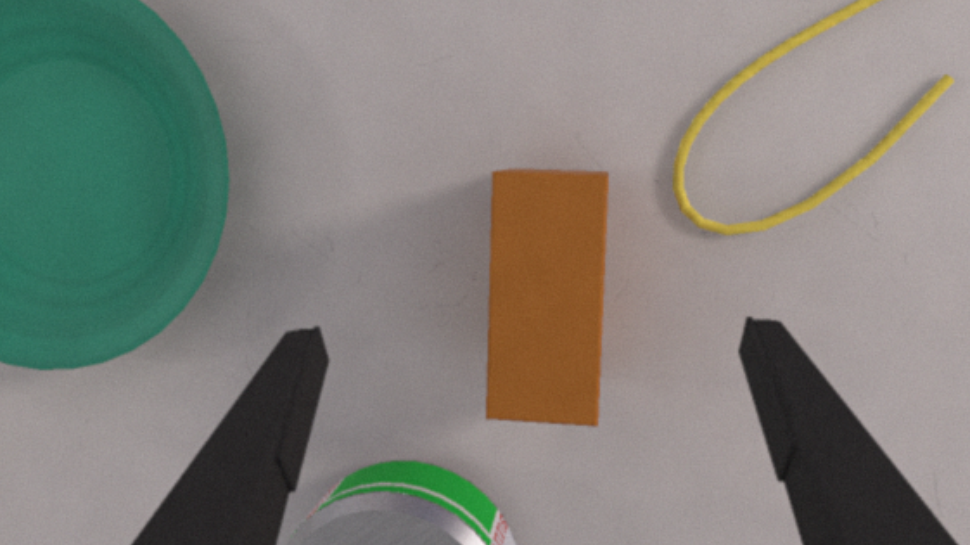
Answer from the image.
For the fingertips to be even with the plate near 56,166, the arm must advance 15.8 centimetres.
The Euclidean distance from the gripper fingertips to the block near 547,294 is 10.9 centimetres.
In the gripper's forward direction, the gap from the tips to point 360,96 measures 16.5 centimetres.
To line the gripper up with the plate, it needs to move 17.8 centimetres to the left.
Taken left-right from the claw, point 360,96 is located 6.0 centimetres to the left.
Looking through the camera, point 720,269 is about 25.9 centimetres away.
